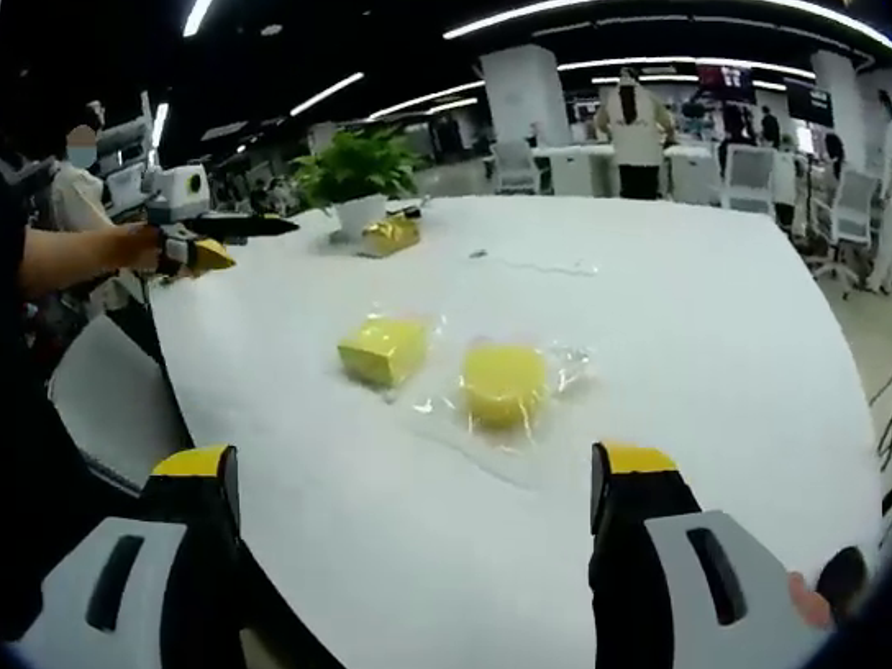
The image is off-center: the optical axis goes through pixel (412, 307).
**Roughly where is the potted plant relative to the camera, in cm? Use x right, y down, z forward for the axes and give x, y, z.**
(-13.1, -35.4, 89.3)

